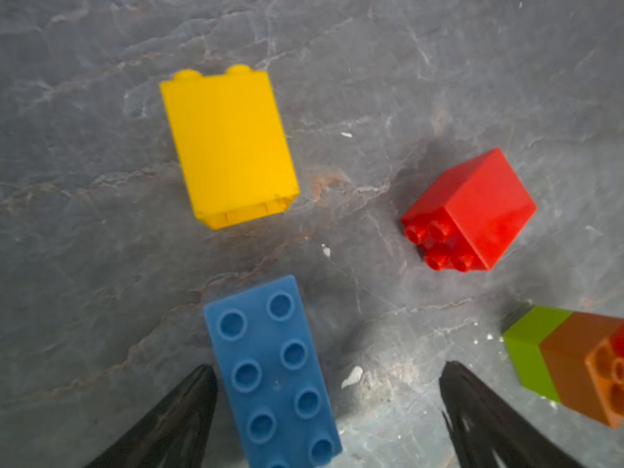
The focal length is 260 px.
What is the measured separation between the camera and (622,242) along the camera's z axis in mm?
164

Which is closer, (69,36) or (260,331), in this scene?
(260,331)

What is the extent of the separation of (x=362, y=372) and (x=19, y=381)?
124 mm

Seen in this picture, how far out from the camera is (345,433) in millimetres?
114

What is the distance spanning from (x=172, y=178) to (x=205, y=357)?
0.221ft

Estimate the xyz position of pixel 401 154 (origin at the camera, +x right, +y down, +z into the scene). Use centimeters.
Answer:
(4.6, -3.8, 13.2)

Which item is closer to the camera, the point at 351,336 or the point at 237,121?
the point at 237,121

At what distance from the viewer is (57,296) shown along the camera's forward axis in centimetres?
9.6

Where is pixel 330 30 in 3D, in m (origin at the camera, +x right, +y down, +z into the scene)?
(0.009, -0.093, 0.129)

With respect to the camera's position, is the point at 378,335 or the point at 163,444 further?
the point at 378,335

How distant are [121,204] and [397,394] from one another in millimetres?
139

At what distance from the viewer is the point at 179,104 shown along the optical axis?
8.1 cm

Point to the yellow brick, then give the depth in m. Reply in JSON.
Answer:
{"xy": [230, 146], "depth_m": 0.083}

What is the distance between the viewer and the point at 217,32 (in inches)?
4.59

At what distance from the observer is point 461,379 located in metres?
0.080

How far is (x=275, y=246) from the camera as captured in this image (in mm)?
114

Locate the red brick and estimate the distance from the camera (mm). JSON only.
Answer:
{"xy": [473, 210], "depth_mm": 101}

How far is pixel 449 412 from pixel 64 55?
18.5 centimetres

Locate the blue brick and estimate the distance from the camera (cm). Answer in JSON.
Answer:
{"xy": [274, 372], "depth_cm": 8.2}

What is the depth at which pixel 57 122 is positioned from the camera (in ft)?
0.332
